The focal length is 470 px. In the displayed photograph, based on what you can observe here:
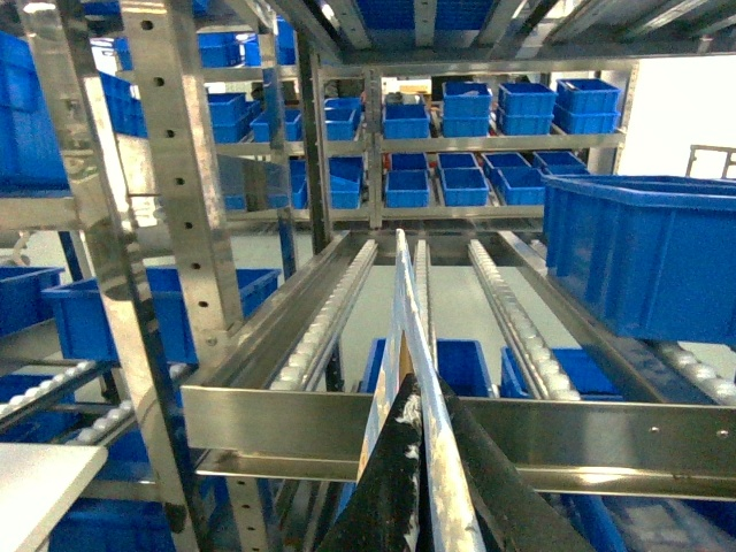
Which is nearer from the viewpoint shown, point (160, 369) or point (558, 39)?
point (160, 369)

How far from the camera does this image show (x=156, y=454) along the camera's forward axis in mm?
646

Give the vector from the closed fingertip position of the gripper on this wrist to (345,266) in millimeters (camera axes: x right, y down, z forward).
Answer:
(-87, -64, 970)

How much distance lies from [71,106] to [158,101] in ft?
0.271

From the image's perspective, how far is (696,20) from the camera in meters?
0.964

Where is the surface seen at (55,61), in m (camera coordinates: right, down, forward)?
(-0.313, -0.215, 0.444)

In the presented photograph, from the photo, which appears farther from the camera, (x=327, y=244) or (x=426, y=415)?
(x=327, y=244)

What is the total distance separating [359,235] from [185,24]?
855 millimetres

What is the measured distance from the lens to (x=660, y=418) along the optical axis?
417mm

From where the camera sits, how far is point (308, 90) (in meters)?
1.006

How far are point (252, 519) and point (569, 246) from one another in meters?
0.611

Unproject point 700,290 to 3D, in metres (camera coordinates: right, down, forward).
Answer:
(0.366, 0.008, 0.525)

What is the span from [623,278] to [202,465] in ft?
1.729

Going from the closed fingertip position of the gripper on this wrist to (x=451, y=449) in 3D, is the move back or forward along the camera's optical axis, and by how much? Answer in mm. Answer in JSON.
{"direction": "back", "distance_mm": 28}

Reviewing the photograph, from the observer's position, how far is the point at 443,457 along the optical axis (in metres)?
0.071

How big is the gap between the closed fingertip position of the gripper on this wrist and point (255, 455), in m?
0.444

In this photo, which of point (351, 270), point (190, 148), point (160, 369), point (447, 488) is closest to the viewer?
point (447, 488)

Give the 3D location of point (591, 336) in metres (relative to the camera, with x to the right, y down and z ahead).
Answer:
(0.275, 0.068, 0.600)

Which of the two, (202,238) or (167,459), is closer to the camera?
(202,238)

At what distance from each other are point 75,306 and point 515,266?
3.463 feet

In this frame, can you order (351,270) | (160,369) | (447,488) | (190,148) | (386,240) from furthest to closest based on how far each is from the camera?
1. (386,240)
2. (351,270)
3. (160,369)
4. (190,148)
5. (447,488)

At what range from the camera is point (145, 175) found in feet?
1.693

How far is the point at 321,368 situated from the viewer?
1.977ft

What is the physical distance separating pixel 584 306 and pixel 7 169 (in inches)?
31.24

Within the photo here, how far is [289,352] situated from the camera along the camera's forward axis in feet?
2.005

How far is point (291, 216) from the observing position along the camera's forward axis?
1.177 m

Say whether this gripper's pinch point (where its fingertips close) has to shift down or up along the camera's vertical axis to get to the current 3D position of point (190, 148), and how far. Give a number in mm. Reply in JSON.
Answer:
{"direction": "up", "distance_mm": 165}
